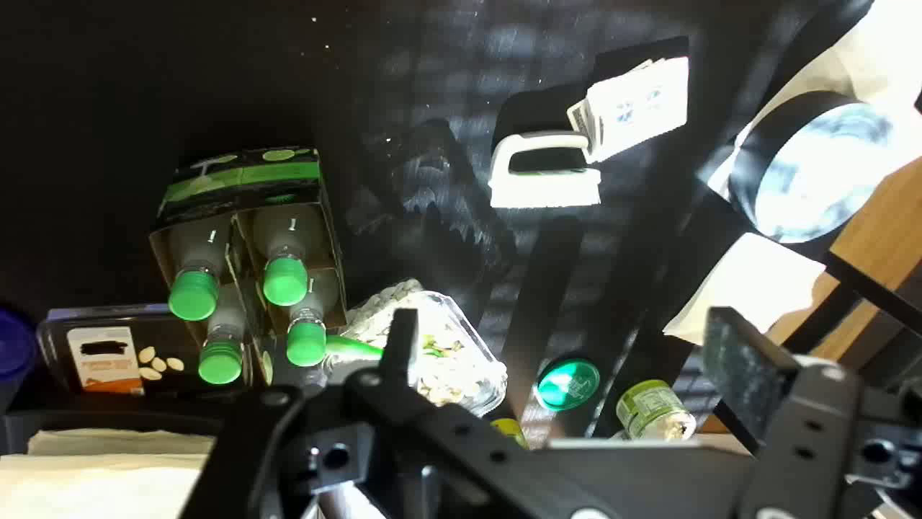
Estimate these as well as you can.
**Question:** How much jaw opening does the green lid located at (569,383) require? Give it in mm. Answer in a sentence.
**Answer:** The span of the green lid located at (569,383) from edge to edge is 85 mm.

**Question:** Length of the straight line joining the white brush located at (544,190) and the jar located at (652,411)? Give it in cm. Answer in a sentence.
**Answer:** The estimated distance from the jar located at (652,411) to the white brush located at (544,190) is 39.3 cm.

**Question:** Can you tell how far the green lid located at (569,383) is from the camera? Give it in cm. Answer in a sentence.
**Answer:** In camera coordinates, the green lid located at (569,383) has a depth of 70.3 cm.

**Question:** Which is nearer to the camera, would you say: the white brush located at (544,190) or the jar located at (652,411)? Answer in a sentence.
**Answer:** From the camera's viewpoint, the closer of the white brush located at (544,190) and the jar located at (652,411) is the white brush.

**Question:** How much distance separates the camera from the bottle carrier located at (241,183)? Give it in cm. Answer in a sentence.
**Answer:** The distance from the camera to the bottle carrier located at (241,183) is 40.1 cm.

